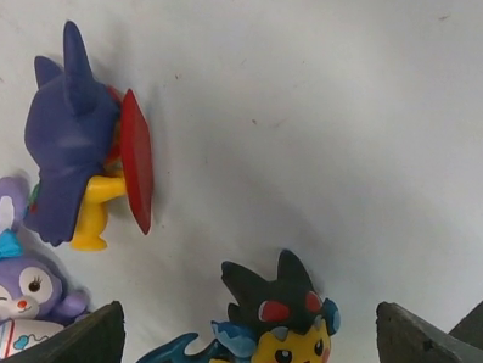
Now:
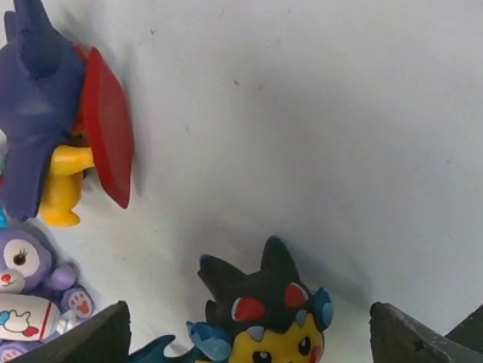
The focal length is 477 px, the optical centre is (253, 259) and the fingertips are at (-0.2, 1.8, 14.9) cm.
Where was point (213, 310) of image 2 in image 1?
[237, 311]
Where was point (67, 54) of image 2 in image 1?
[103, 94]
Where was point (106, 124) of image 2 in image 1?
[138, 157]
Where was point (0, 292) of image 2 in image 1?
[16, 319]
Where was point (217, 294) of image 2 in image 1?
[240, 297]
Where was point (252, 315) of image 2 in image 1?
[277, 317]
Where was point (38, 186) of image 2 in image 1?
[74, 213]
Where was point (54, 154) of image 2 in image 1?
[89, 183]
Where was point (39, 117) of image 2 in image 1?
[77, 150]
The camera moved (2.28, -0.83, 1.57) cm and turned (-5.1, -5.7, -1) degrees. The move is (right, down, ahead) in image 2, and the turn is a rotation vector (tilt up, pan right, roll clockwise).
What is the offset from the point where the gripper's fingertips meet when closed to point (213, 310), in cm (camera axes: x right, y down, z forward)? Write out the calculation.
Match in image 1: (237, 311)
Lens distortion: small
Corrected for the turn = (237, 311) rotated by (5.1, 5.7, 1) degrees = (284, 268)
Parallax in x = 284 - 213 = 71 px
Pixels from centre = 284 - 253 = 31 px
Depth = (focal length * move right - pixels from centre * move ahead) / parallax = (477 * 2.28 - 31 * 1.57) / 71 = (1087.56 - 48.67) / 71 = 1038.89 / 71 = 14.6 cm
Right of the camera = (x - centre x) * depth / focal length = (213 - 253) * 14.6 / 477 = -1.2 cm
Down from the camera = (y - centre y) * depth / focal length = (310 - 259) * 14.6 / 477 = 1.6 cm
From the fingertips = (right, down, depth) - fingertips = (-1.2, 1.6, 14.6) - (-0.2, 1.8, 14.9) = (-1.0, -0.2, -0.3) cm
Would closing now pinch that exact spot? yes
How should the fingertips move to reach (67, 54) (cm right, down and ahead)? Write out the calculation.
Match in image 1: (103, 94)
Lens distortion: small
Corrected for the turn = (103, 94) rotated by (5.1, 5.7, 1) degrees = (153, 48)
Parallax in x = 153 - 67 = 86 px
Pixels from centre = 153 - 253 = -100 px
Depth = (focal length * move right - pixels from centre * move ahead) / parallax = (477 * 2.28 - (-100) * 1.57) / 86 = (1087.56 - (-157)) / 86 = 1244.56 / 86 = 14.5 cm
Right of the camera = (x - centre x) * depth / focal length = (67 - 253) * 14.5 / 477 = -5.7 cm
Down from the camera = (y - centre y) * depth / focal length = (54 - 259) * 14.5 / 477 = -6.2 cm
From the fingertips = (right, down, depth) - fingertips = (-5.7, -6.2, 14.5) - (-0.2, 1.8, 14.9) = (-5.5, -8.0, -0.4) cm
Would closing now pinch that exact spot? no
